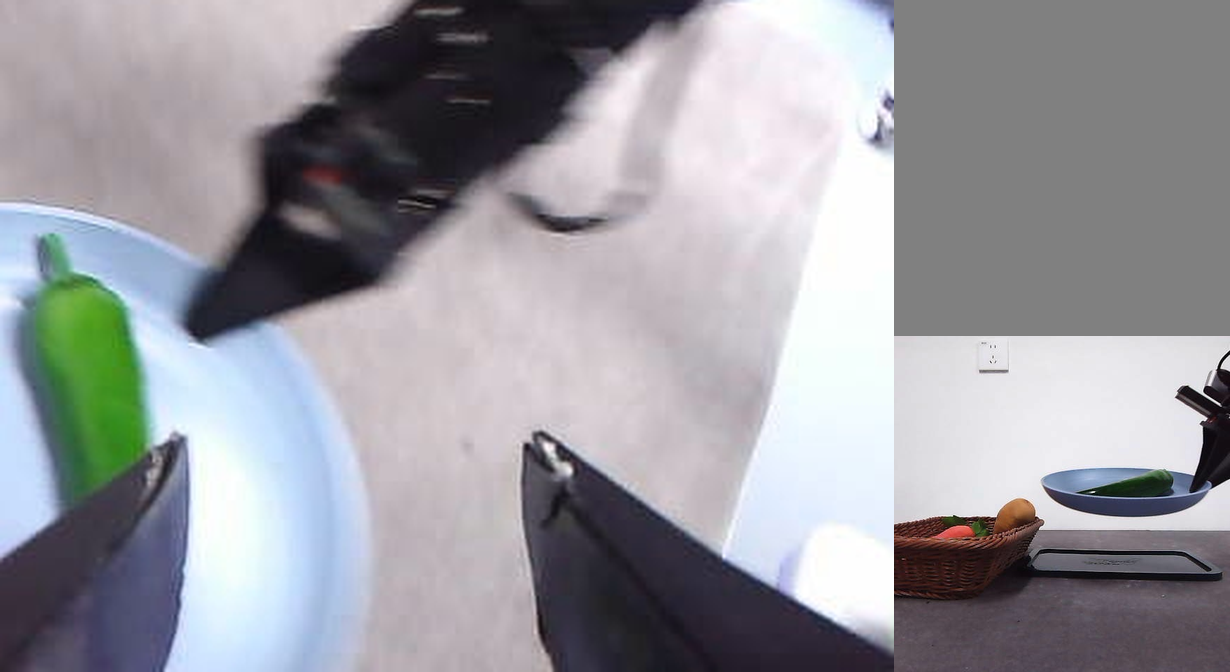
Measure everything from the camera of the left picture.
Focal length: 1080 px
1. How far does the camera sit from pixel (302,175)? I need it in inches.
about 12.1 in
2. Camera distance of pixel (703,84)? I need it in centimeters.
about 75.9 cm
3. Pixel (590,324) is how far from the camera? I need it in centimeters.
about 58.4 cm
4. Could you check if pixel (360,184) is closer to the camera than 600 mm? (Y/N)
Y
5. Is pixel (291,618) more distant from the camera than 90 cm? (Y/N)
N
